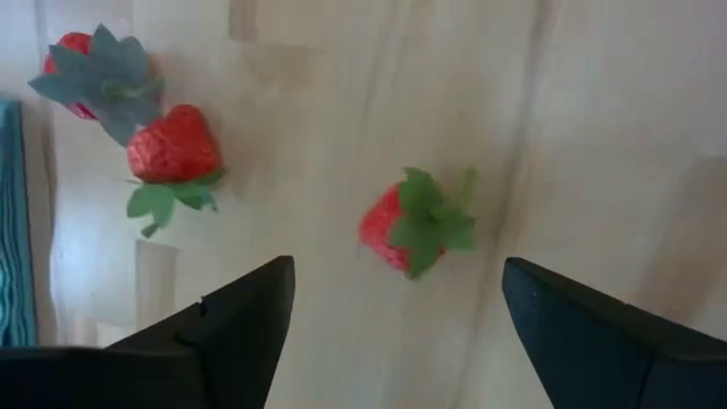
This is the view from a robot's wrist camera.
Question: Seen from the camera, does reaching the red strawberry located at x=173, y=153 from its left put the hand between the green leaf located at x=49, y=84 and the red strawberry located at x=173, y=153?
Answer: Yes

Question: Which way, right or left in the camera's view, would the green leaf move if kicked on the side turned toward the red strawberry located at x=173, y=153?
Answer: Left

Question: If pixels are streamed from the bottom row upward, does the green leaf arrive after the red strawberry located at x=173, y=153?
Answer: Yes

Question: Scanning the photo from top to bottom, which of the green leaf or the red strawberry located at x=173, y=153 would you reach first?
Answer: The green leaf

